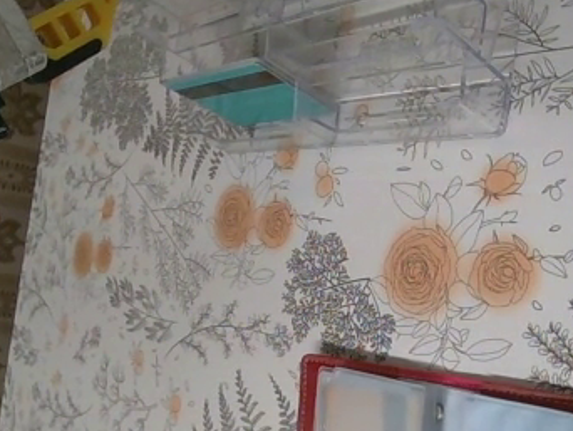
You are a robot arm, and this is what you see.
Between the spot at pixel (123,41) and the organizer at pixel (332,9), which is further from where the shot was taken?

The spot at pixel (123,41)

Under 7 in from the camera, the spot at pixel (186,373)?

No

What distance separates the spot at pixel (252,66) from the camera, in inches?

Approximately 12.5 in

need distance the organizer at pixel (332,9) to the spot at pixel (123,41)
[inches]

Approximately 10.3 in

Which of the spot at pixel (46,314) and the spot at pixel (431,79) is the camera farther from?

The spot at pixel (46,314)

What's the distance to the spot at pixel (493,84) from the camera position, in inches?

Approximately 10.9 in

How far from the camera would you say the spot at pixel (91,24) is, in inches?

Approximately 12.2 in

